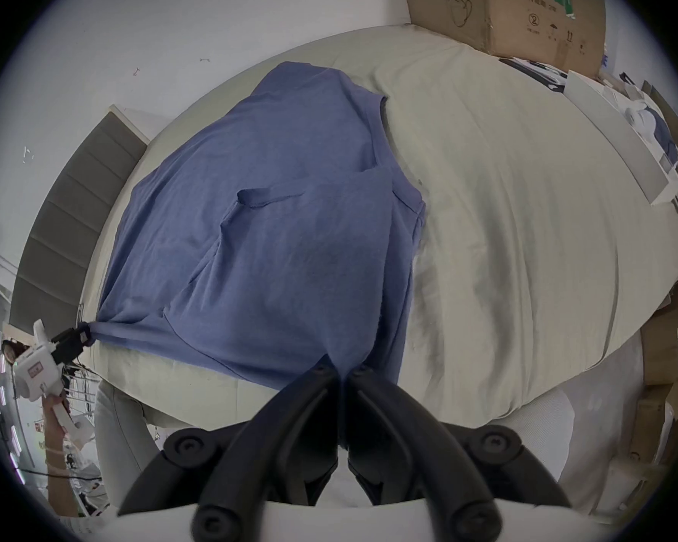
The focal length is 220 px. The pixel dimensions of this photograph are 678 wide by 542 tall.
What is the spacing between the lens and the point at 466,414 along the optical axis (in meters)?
0.109

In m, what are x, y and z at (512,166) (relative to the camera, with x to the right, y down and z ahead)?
(0.168, -0.100, 0.150)

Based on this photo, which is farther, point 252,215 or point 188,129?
point 188,129

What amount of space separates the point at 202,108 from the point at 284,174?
70.6 cm

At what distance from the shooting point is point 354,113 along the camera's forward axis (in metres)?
0.223

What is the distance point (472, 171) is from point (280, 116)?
286mm

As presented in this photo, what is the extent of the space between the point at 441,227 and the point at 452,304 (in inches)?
2.32

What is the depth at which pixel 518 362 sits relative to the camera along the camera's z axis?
107 mm

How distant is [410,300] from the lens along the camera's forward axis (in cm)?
13.7

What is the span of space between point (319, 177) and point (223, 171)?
6.70 inches

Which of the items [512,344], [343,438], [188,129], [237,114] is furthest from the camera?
[188,129]

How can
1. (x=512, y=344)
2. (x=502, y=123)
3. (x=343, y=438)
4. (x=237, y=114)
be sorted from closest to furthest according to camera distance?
(x=343, y=438) < (x=512, y=344) < (x=502, y=123) < (x=237, y=114)

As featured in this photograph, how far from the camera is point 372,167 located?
18.5 centimetres

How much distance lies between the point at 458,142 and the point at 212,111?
2.101 feet

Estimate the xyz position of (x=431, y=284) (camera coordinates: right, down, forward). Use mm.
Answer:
(63, 10, 140)

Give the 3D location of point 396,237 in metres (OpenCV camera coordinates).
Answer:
(0.038, -0.022, 0.138)

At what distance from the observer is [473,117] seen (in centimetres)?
18.2

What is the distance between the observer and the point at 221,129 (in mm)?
321

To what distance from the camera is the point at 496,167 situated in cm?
15.4

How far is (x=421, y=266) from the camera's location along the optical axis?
0.146m

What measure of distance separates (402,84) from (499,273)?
29.9cm

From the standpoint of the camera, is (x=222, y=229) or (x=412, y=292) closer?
(x=412, y=292)
